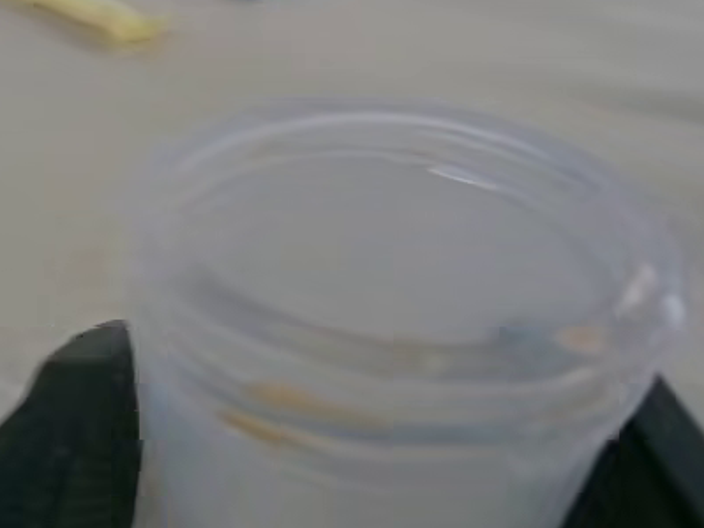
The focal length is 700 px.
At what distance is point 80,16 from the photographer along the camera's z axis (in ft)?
1.43

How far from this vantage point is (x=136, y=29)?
424 mm

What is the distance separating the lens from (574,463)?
0.227 ft

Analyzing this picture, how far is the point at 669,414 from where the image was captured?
71 millimetres

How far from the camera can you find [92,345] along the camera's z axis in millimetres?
73
